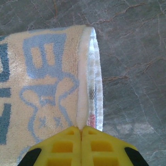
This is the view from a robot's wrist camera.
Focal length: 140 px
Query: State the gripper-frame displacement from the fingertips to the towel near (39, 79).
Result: left 1.4 in; up 0.9 in; forward 1.4 in
